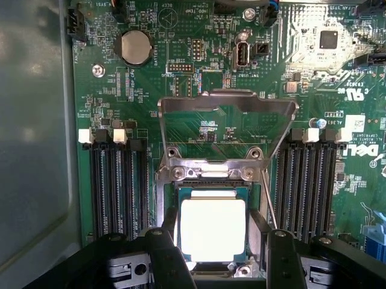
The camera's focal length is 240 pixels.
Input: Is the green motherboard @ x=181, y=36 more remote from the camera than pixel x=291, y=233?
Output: yes
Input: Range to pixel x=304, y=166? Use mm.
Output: 155mm
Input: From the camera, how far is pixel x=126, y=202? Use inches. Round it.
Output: 6in
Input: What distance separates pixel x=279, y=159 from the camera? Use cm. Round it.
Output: 16cm
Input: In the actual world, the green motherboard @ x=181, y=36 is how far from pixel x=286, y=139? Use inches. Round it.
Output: 4in
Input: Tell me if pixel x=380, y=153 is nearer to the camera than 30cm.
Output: yes
